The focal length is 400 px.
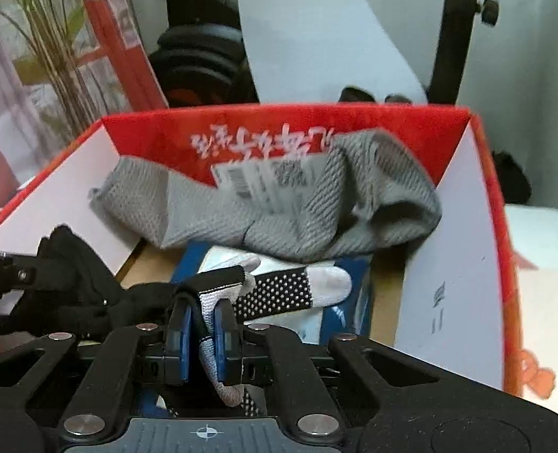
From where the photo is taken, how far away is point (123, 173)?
0.288 meters

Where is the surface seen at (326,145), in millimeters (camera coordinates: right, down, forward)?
(34, -56, 276)

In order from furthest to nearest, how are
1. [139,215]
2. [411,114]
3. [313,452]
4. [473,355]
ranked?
[139,215], [411,114], [473,355], [313,452]

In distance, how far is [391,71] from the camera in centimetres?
75.4

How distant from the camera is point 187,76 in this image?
87.0 centimetres

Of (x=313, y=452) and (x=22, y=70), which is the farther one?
(x=22, y=70)

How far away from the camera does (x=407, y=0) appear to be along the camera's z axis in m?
0.837

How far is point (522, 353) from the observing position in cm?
11.3

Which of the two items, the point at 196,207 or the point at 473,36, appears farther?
the point at 473,36

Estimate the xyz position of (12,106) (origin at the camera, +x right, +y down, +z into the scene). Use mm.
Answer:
(-409, -190, 498)

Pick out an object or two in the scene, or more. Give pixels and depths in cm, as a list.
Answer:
- plant [35, 3]: 48.6 cm
- box [487, 184]: 18.3 cm

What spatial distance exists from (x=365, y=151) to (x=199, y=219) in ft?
0.469

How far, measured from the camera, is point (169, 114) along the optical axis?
0.297 m

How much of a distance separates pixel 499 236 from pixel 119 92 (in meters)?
0.727

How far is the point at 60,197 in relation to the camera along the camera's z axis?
0.921 ft

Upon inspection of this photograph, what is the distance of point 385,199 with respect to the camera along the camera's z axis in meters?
0.241

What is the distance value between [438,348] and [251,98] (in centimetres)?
76.7
